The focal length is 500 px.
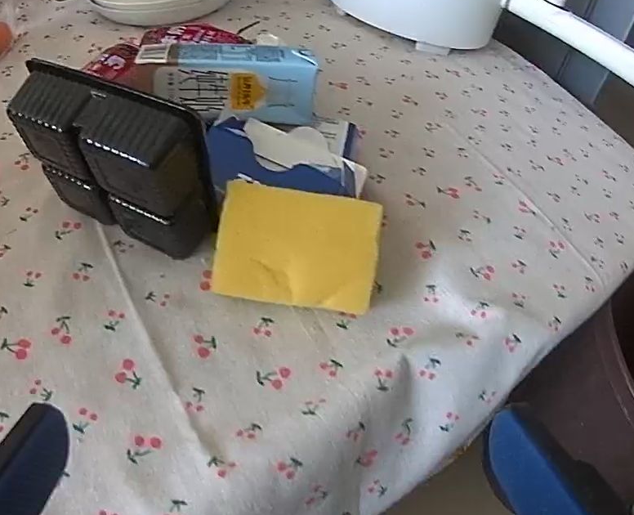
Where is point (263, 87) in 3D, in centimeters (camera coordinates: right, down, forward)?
(-3.4, -11.1, 31.4)

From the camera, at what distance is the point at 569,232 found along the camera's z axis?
363 millimetres

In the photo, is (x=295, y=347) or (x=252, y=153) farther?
(x=252, y=153)

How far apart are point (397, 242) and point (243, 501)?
0.625ft

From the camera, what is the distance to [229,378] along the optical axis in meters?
0.25

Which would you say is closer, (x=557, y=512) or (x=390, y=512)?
(x=557, y=512)

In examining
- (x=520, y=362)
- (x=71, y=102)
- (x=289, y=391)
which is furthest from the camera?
(x=520, y=362)

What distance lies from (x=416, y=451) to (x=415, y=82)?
13.82 inches

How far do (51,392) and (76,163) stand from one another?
120mm

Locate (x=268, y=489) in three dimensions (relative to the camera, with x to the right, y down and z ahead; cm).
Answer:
(-2.1, 10.8, 21.6)

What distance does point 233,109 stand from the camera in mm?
320

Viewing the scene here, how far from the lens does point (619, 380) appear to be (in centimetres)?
33.0

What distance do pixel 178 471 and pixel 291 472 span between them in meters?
0.05

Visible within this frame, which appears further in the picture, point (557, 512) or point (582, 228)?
point (582, 228)

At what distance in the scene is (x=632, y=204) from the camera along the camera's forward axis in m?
0.42

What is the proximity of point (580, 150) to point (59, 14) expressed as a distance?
0.58 meters

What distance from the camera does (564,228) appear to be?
1.197 ft

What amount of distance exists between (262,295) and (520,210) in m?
0.22

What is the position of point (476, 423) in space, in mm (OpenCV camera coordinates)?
(101, 103, 291)

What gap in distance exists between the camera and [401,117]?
421mm

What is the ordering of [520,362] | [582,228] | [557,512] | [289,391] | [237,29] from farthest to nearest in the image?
1. [237,29]
2. [582,228]
3. [520,362]
4. [289,391]
5. [557,512]

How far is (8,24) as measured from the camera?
437mm

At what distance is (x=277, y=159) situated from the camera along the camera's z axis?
1.013 feet
